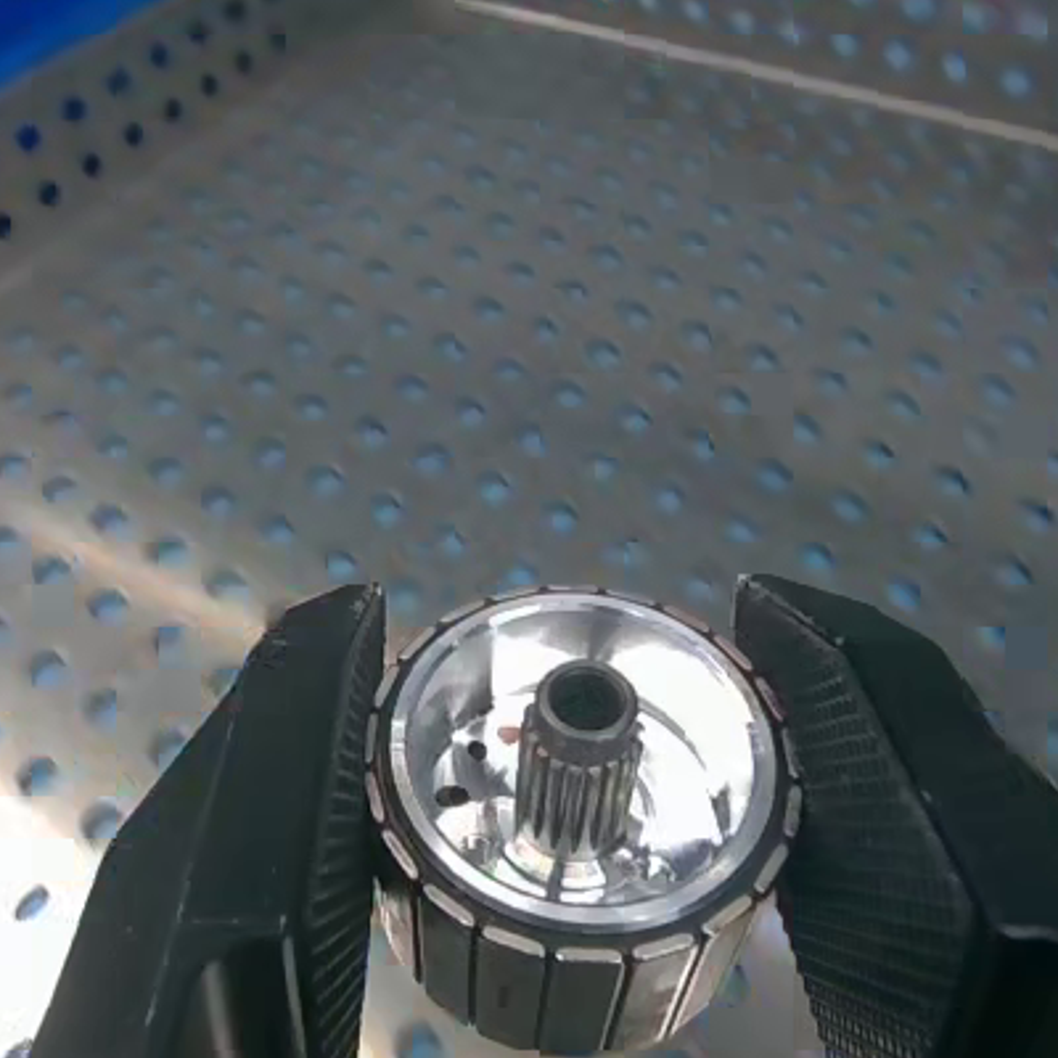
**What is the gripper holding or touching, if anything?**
It appears to be holding a round metal part with a ridged shaft in its centre.

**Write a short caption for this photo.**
A shiny round metal part with a ridged central shaft sits between two black gripper fingers above a perforated metal surface.

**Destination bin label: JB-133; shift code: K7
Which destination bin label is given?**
JB-133

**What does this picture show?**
It shows two black gripper fingers on either side of a cylindrical metal part with a splined hollow shaft in its middle, with a metal sheet full of holes behind it.

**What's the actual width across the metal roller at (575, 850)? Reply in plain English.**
It's about 3.1 centimeters across.

